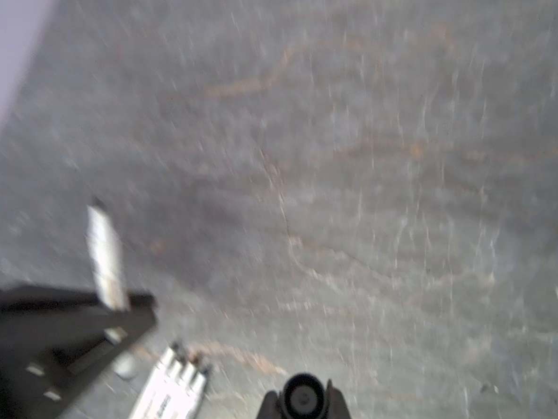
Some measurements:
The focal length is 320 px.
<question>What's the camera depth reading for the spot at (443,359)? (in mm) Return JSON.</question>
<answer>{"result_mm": 210}</answer>
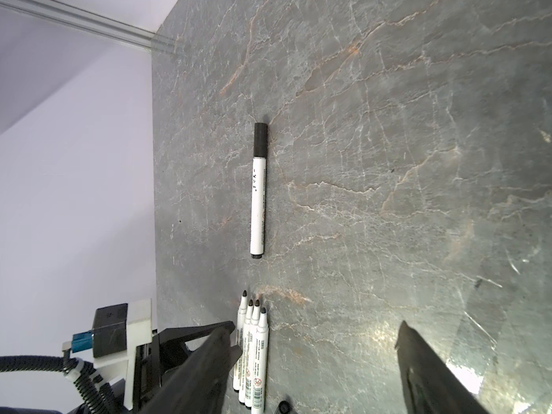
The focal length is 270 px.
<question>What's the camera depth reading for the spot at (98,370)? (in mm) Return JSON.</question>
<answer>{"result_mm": 280}</answer>
